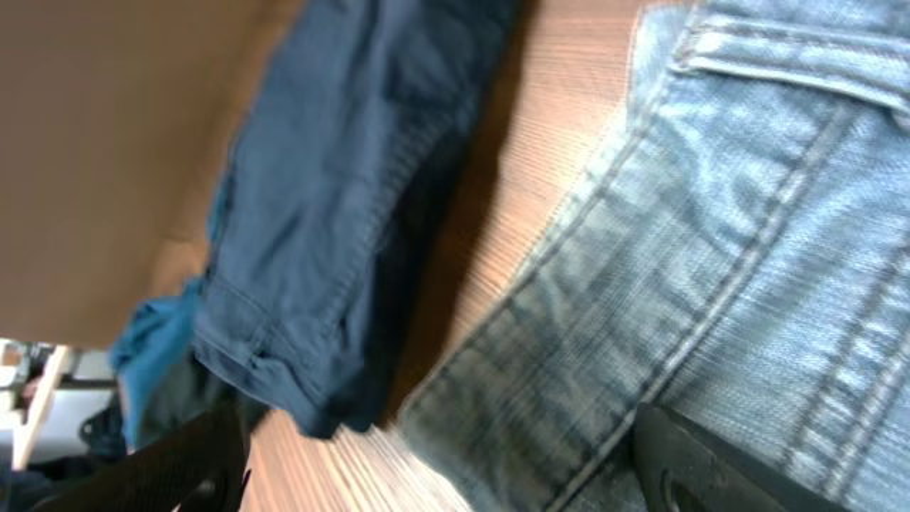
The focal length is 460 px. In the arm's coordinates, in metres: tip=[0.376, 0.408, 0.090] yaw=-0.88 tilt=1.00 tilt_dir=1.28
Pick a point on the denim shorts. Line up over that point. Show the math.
Denim shorts: at (705, 299)
Spot straight below the gripper: (577, 424)
Error right in the image ≈ 0.036 m
Error up in the image ≈ 0.035 m
Image right, in the arm's axes = (cos(yaw), sin(yaw)) = (cos(-0.88), sin(-0.88)) = (0.637, -0.771)
Image up, in the arm's axes = (-sin(yaw), cos(yaw)) = (0.771, 0.637)
Move = error right × image right + error up × image up = 0.036 × (0.637, -0.771) + 0.035 × (0.771, 0.637) = (0.050, -0.005) m
Target = tip + move = (0.376, 0.408) + (0.050, -0.005) = (0.426, 0.403) m
Length of the move = √(0.050² + (-0.005)²) = 0.050 m
Lined up to begin with (within 0.02 m)? 0.050 ≥ 0.02, so no
